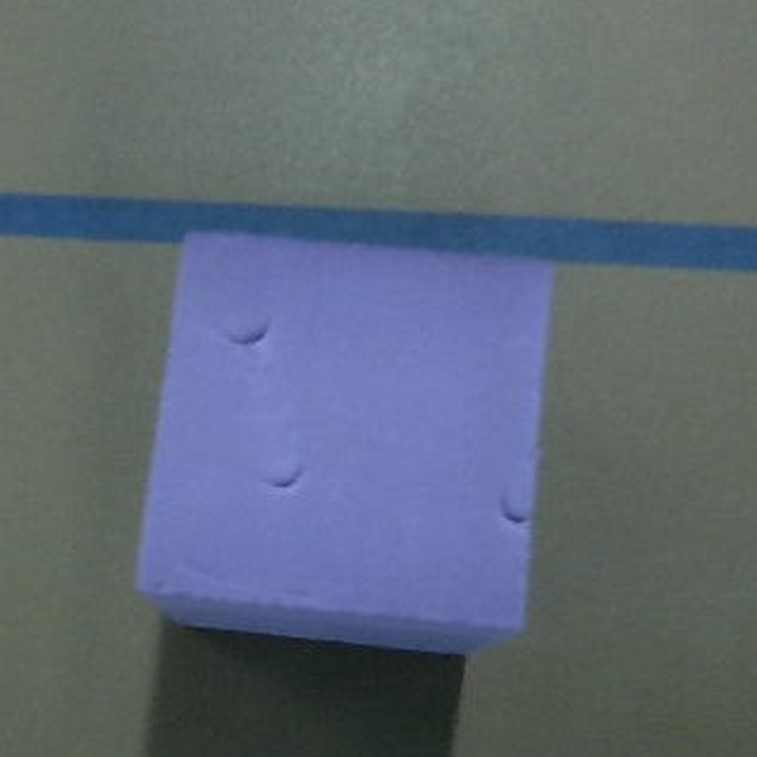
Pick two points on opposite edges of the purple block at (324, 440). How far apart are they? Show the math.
Real size ≈ 6.0 cm
Opposite edges: (158, 426), (536, 460)
Apparent size = √((536 - 158)² + (460 - 426)²) = 380 px
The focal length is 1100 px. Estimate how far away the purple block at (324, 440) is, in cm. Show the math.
Distance from the camera = focal length · real size / apparent size = 1100 · 6.0 / 380 = 17.4 cm
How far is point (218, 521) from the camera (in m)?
0.172
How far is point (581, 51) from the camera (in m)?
0.249
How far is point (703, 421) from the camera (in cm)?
23.5
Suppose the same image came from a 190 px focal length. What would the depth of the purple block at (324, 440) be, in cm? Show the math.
Distance from the camera = focal length · real size / apparent size = 190 · 6.0 / 380 = 3.0 cm
